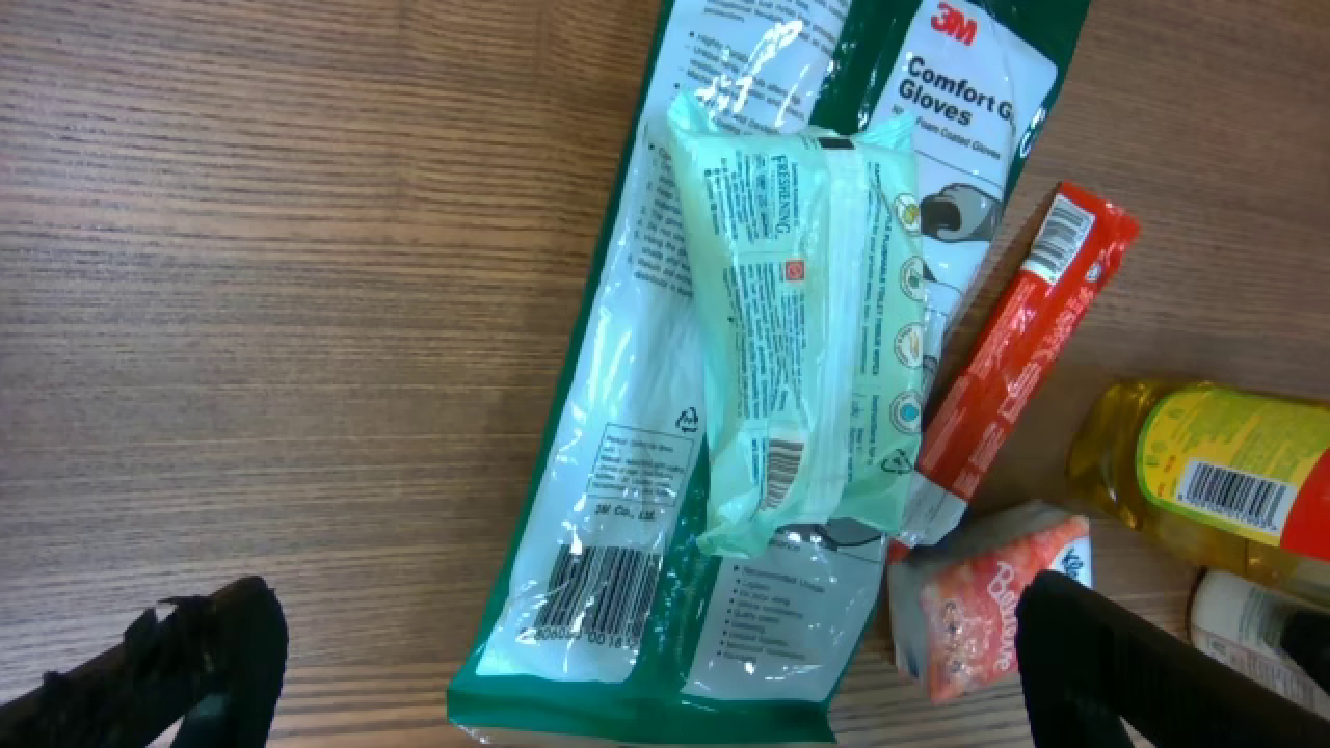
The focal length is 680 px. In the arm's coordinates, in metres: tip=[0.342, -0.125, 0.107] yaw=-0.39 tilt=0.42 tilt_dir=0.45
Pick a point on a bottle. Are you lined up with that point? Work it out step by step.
Bottle: pixel (1198, 458)
Spot straight below the gripper: (562, 441)
Error right in the image ≈ 0.214 m
Error up in the image ≈ -0.014 m
Image right, in the arm's axes = (cos(yaw), sin(yaw)) = (cos(-0.39), sin(-0.39)) = (0.925, -0.380)
Image up, in the arm's axes = (-sin(yaw), cos(yaw)) = (0.380, 0.925)
Move = error right × image right + error up × image up = 0.214 × (0.925, -0.380) + (-0.014) × (0.380, 0.925) = (0.193, -0.094) m
New position = tip + move = (0.342, -0.125) + (0.193, -0.094) = (0.535, -0.219) m
Length of the move = √(0.193² + (-0.094)²) = 0.215 m
Lined up (within 0.02 m)? 0.215 ≥ 0.02, so no
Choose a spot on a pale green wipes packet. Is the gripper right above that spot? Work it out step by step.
Pale green wipes packet: pixel (801, 206)
Spot straight below the gripper: (562, 441)
Error right in the image ≈ 0.060 m
Error up in the image ≈ 0.066 m
Image right, in the arm's axes = (cos(yaw), sin(yaw)) = (cos(-0.39), sin(-0.39)) = (0.925, -0.380)
Image up, in the arm's axes = (-sin(yaw), cos(yaw)) = (0.380, 0.925)
Move = error right × image right + error up × image up = 0.060 × (0.925, -0.380) + 0.066 × (0.380, 0.925) = (0.081, 0.038) m
New position = tip + move = (0.342, -0.125) + (0.081, 0.038) = (0.423, -0.087) m
Length of the move = √(0.081² + 0.038²) = 0.089 m
Lined up (within 0.02 m)? 0.089 ≥ 0.02, so no
